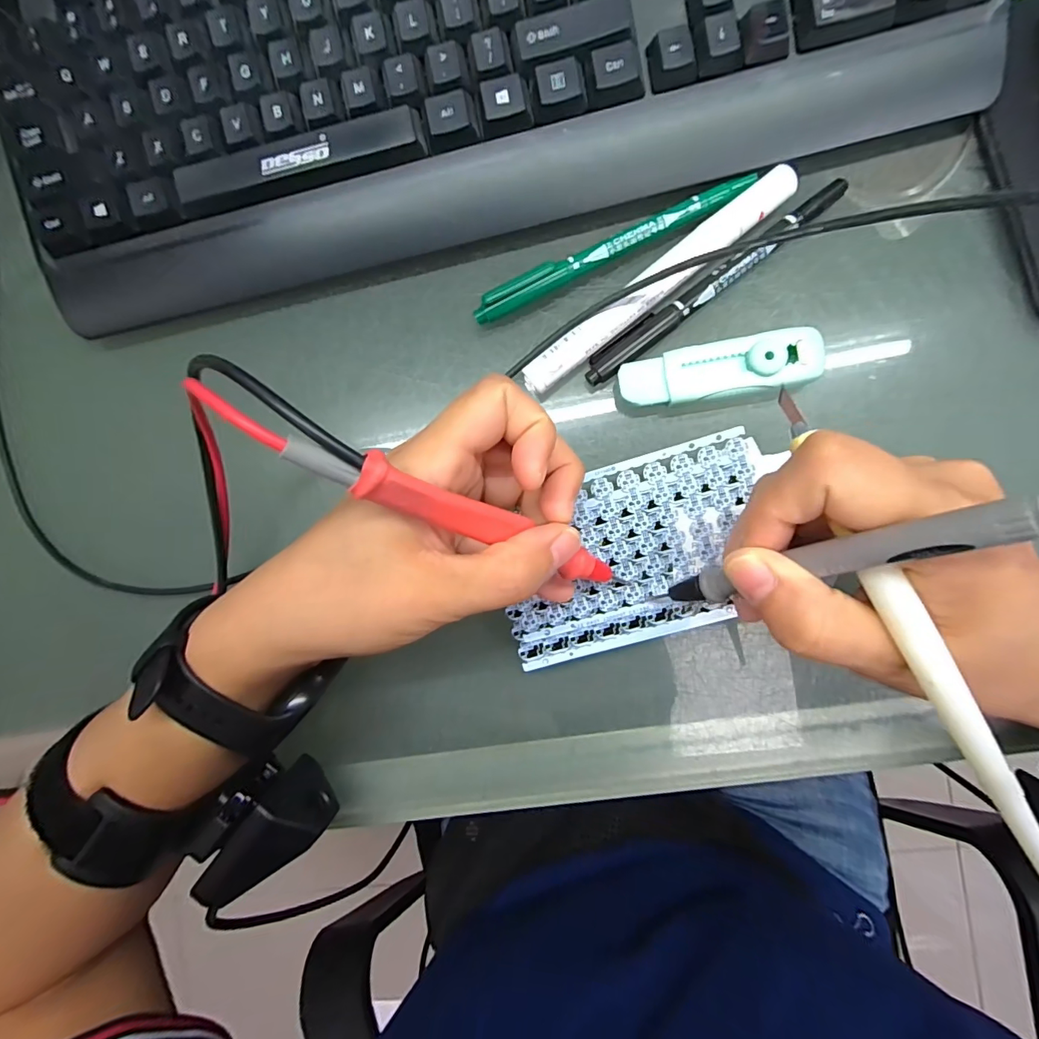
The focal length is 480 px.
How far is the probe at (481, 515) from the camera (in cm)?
16.7
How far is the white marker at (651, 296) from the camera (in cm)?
21.8
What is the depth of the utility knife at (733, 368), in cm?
21.5
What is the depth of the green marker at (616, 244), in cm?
22.2
